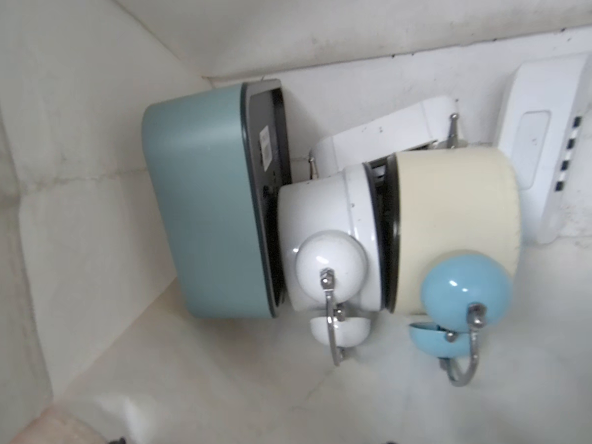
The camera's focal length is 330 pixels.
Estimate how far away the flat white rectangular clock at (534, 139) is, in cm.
16.7
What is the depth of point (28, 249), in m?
0.094
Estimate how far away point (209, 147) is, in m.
0.127
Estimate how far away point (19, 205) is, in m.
0.093
